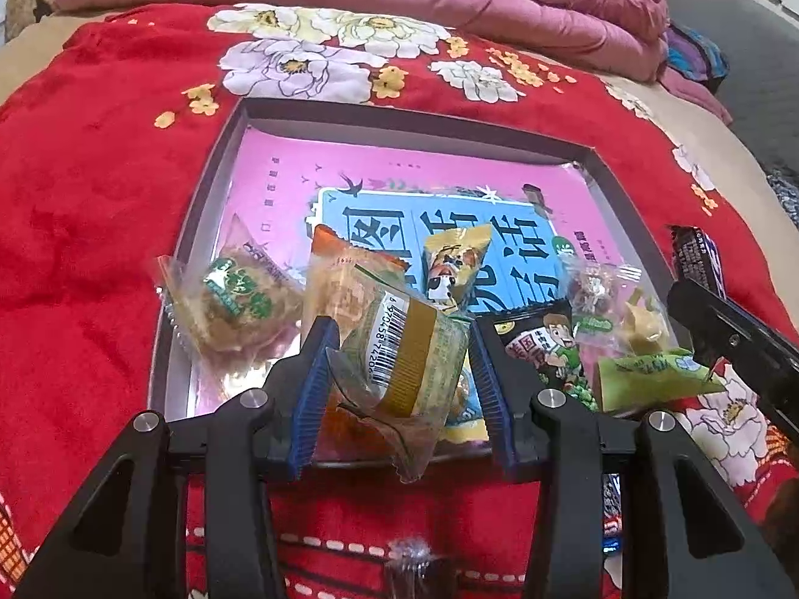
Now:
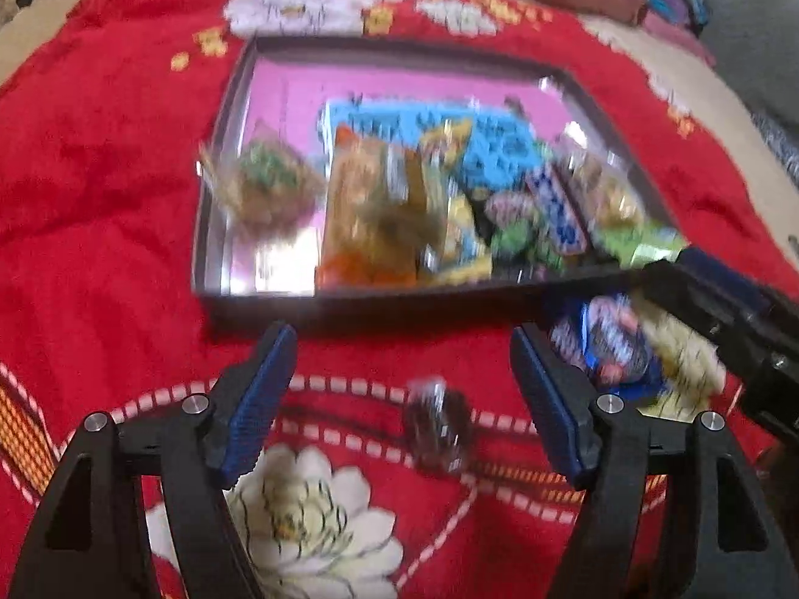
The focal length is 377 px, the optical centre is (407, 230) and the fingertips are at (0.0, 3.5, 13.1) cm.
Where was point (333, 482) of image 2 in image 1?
out of view
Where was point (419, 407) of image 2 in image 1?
[398, 574]
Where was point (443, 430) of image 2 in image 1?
[423, 593]
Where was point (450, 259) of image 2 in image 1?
[451, 414]
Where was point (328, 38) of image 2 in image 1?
[329, 104]
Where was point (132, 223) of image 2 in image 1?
[97, 319]
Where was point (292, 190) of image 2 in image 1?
[265, 316]
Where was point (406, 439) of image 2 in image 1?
[383, 595]
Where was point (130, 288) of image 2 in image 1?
[91, 400]
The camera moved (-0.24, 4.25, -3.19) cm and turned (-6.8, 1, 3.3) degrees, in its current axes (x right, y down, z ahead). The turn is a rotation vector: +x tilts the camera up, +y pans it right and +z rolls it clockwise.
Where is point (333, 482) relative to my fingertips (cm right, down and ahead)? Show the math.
Match in image 1: out of view, so can't triangulate
Estimated depth ≈ 12.6 cm
Right of the camera ≈ -3.0 cm
Down from the camera ≈ 10.2 cm
From the fingertips = (right, down, depth) - fingertips = (-3.0, 10.2, 12.6) - (0.0, 3.5, 13.1) = (-3.0, 6.7, -0.5) cm
Between the fingers? no
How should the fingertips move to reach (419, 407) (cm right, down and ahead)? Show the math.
Match in image 1: (398, 574)
Lens distortion: too large to triangulate
Estimated depth ≈ 14.6 cm
Right of the camera ≈ 0.5 cm
Down from the camera ≈ 7.4 cm
From the fingertips = (right, down, depth) - fingertips = (0.5, 7.4, 14.6) - (0.0, 3.5, 13.1) = (0.5, 3.9, 1.5) cm
Between the fingers? no
